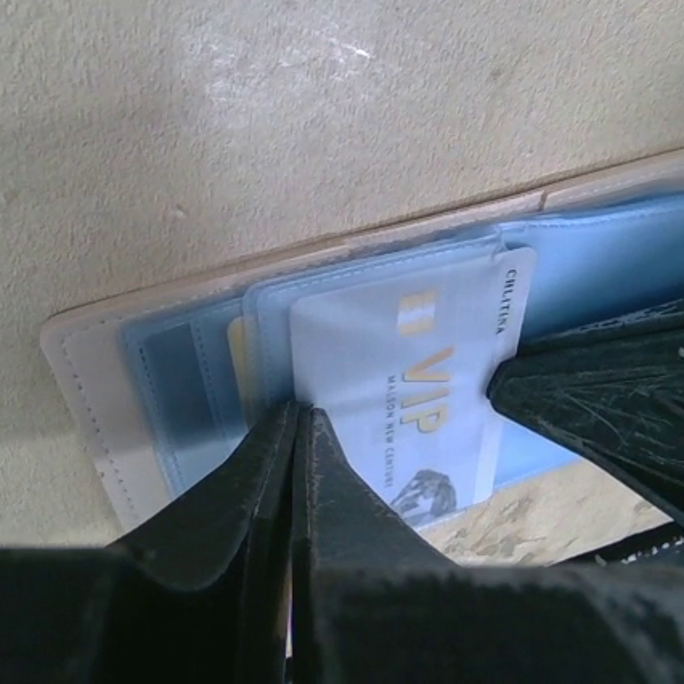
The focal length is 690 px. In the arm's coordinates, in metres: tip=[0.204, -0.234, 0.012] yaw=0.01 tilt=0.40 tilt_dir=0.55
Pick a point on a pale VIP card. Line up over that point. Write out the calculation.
Pale VIP card: at (400, 339)
Going straight down, the gripper lands at: (285, 392)
Error right in the picture ≈ 0.025 m
Error up in the picture ≈ 0.013 m
Picture right, in the arm's axes = (cos(yaw), sin(yaw)) = (cos(0.01), sin(0.01)) = (1.000, 0.010)
Picture up, in the arm's axes = (-sin(yaw), cos(yaw)) = (-0.010, 1.000)
Move = error right * picture right + error up * picture up = 0.025 * (1.000, 0.010) + 0.013 * (-0.010, 1.000) = (0.025, 0.013) m
New position = tip + move = (0.204, -0.234) + (0.025, 0.013) = (0.229, -0.221) m
Distance to move = sqrt(0.025^2 + 0.013^2) = 0.028 m
Lined up already (within 0.02 m)? 0.028 >= 0.02, so no
